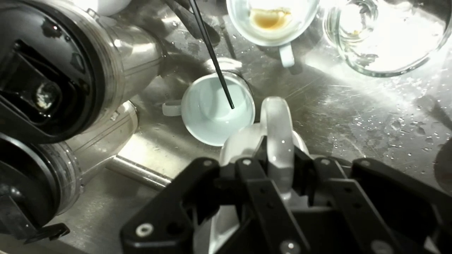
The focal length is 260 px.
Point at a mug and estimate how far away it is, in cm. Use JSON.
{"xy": [219, 109], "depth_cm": 36.1}
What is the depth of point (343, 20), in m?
0.309
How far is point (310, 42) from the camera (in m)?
0.327
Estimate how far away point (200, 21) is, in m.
0.266
